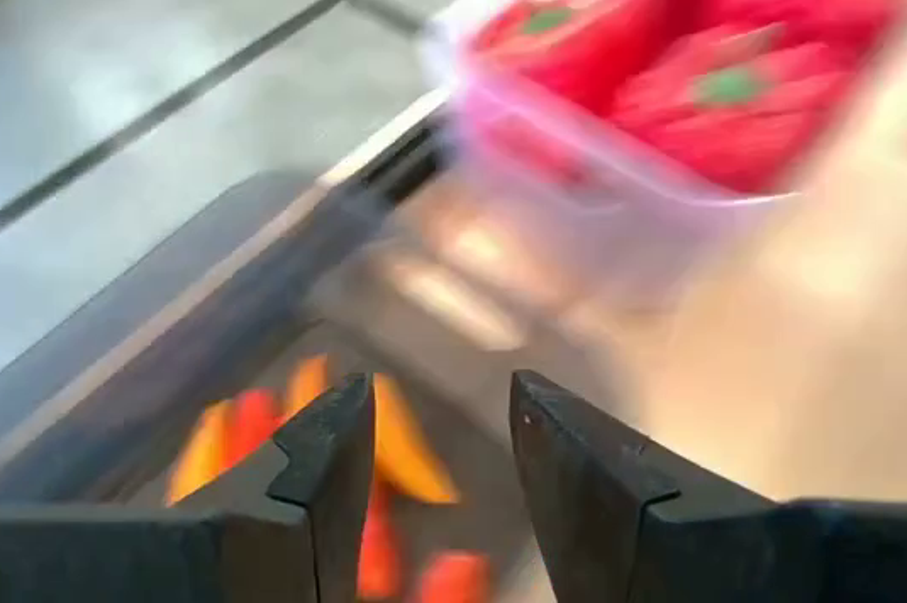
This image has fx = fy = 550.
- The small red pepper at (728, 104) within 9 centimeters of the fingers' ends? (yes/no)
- no
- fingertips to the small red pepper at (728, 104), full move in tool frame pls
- right 9.7 centimeters, up 5.6 centimeters, forward 9.2 centimeters
